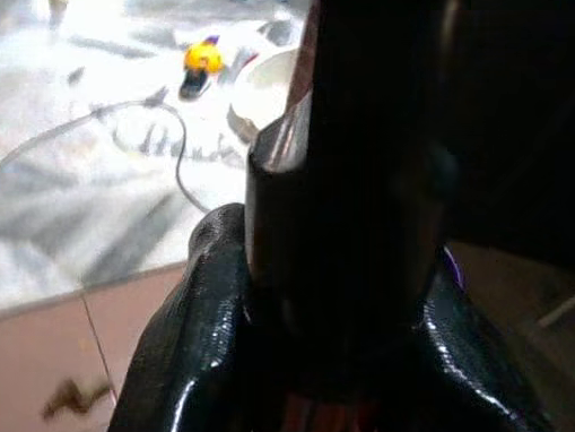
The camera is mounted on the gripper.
Operator: What's the camera's distance to the point at (1, 218)?
A. 178.8 cm
B. 101.7 cm
Robot: B
Operator: Where along the depth axis is the point at (208, 140), counting from the camera?
A. 44.5 cm
B. 95.2 cm
C. 139.2 cm
D. 65.1 cm
Robot: C
Operator: Let me know the depth of the point at (155, 279).
A. 162.0 cm
B. 99.6 cm
Robot: B
Operator: The point at (42, 201) — depth?
A. 107.8 cm
B. 166.6 cm
Robot: A
Operator: Need depth of the point at (12, 154) from the camera.
A. 184.9 cm
B. 292.8 cm
C. 116.8 cm
Robot: C
Operator: what depth is the point at (49, 274) at
A. 148.6 cm
B. 38.5 cm
C. 60.4 cm
D. 94.7 cm
Robot: D
Operator: How long would a straight line from the point at (12, 154) to the point at (42, 201) be?
A. 20.1 cm
B. 9.2 cm
Robot: A
